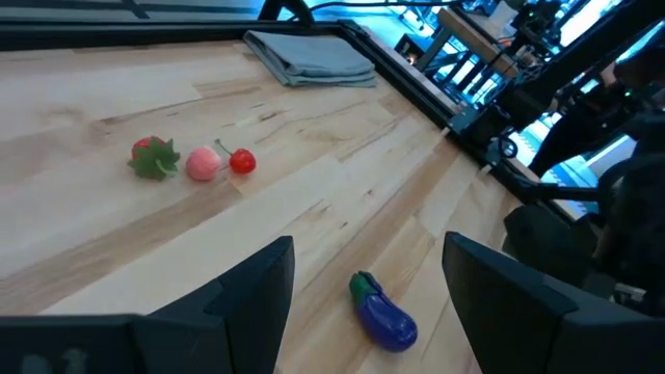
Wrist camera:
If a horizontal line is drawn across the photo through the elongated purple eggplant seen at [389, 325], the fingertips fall above it.
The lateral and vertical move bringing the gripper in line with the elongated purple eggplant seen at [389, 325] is 3 cm to the right and 14 cm down.
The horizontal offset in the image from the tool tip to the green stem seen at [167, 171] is 15 cm to the left.
